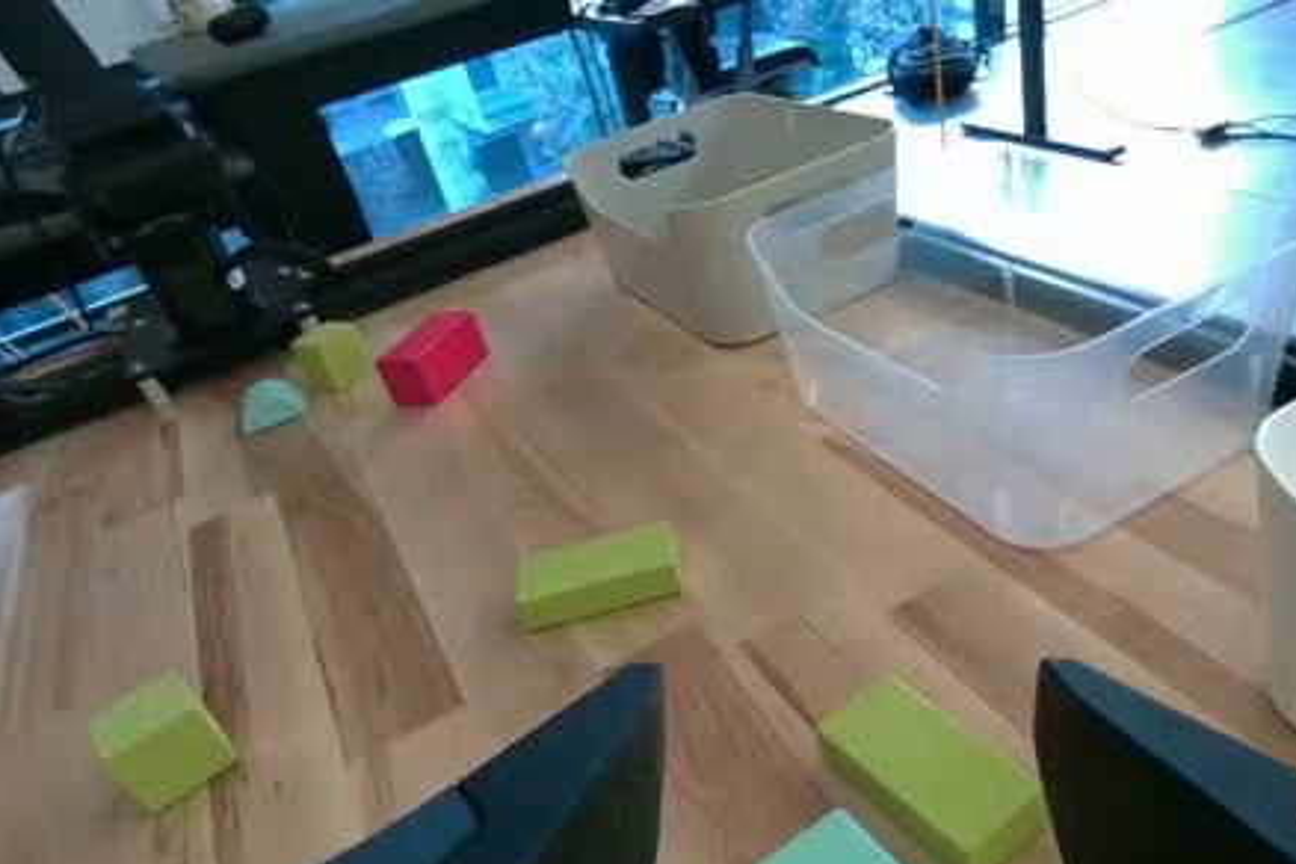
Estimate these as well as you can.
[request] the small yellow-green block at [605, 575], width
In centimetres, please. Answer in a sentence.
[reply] The physical width of the small yellow-green block at [605, 575] comes out to 2.8 cm.
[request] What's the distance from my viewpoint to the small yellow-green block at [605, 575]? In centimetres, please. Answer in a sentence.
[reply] Relative to the camera, the small yellow-green block at [605, 575] sits at a depth of 35.7 cm.
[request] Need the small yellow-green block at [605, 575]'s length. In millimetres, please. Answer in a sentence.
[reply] From one end to the other, the small yellow-green block at [605, 575] is roughly 62 mm.
